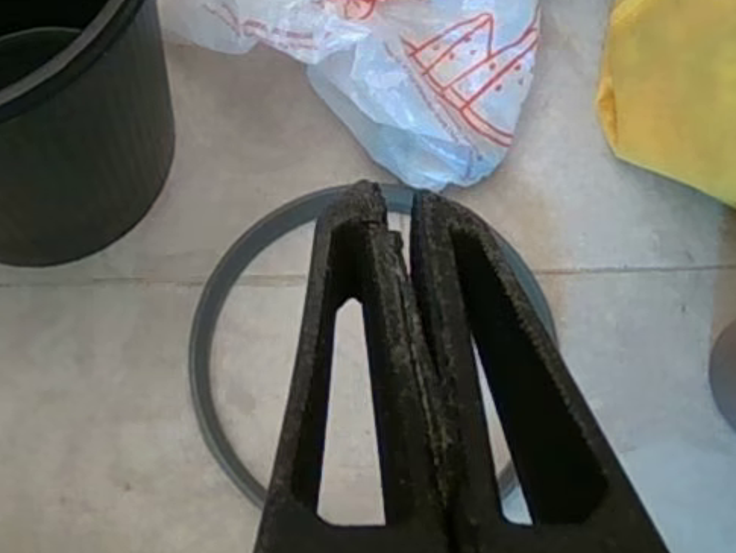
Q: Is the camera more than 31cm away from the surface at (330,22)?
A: yes
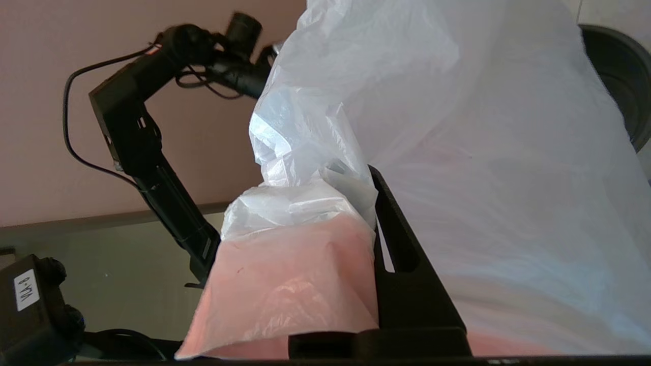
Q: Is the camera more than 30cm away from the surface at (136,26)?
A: yes
